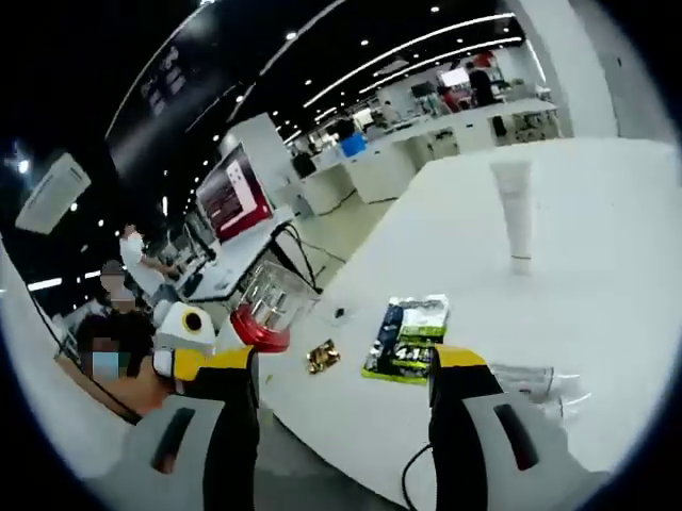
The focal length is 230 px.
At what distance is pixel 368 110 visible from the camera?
497.0 centimetres

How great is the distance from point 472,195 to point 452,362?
602mm

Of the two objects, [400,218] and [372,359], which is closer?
[372,359]

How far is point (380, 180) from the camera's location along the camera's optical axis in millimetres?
2872

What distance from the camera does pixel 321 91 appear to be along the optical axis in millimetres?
4576

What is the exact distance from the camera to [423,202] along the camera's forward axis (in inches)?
26.48

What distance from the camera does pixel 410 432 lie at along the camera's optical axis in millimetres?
193

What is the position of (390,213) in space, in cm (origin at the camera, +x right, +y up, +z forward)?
(15.9, 12.7, 73.2)

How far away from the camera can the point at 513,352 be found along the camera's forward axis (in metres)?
0.20

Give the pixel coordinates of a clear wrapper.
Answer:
(533, 381)

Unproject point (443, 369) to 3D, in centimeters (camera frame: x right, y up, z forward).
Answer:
(4.4, -5.2, 8.2)

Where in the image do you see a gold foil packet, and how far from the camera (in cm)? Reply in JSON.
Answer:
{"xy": [322, 355], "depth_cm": 37.8}

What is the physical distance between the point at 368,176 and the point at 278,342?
3.01 metres

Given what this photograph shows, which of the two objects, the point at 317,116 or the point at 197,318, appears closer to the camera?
the point at 197,318

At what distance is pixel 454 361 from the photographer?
0.284 feet

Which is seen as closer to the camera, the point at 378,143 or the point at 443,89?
the point at 378,143

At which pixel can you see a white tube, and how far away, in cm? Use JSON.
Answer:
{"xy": [515, 213], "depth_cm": 23.8}

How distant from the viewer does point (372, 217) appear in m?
2.80

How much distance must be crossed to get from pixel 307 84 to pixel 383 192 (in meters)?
3.40

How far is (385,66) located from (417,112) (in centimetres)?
150.8
